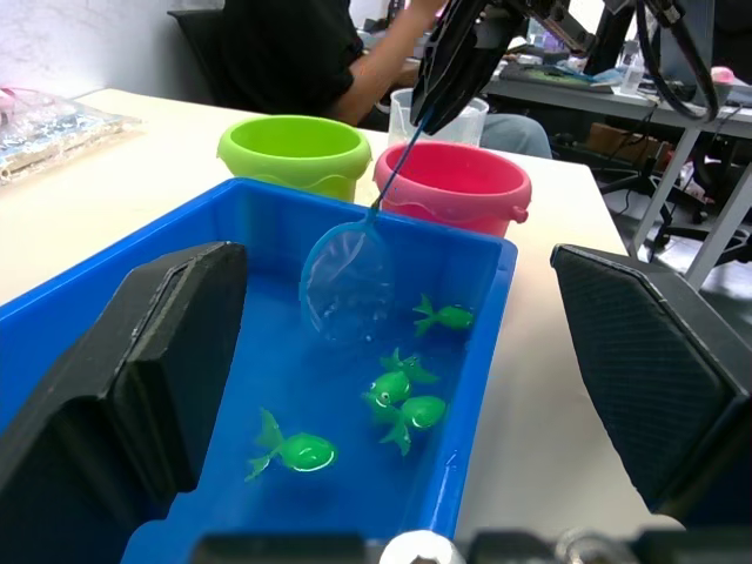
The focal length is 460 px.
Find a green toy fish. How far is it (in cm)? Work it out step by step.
Pixel: (421, 411)
Edge pixels: (383, 442), (428, 396)
Size in pixels = sqrt((428 - 383)^2 + (442 - 396)^2) = 64 px
Real size ≈ 3.0 cm
Depth = focal length * real size / size in pixels = 460 * 3.0 / 64 = 21.6 cm
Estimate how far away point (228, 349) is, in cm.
8.6
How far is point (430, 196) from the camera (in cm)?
29.0
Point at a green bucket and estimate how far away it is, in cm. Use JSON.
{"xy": [311, 141], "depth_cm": 40.3}
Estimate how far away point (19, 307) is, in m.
0.191
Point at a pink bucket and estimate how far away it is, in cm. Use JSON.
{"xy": [444, 193], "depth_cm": 28.8}
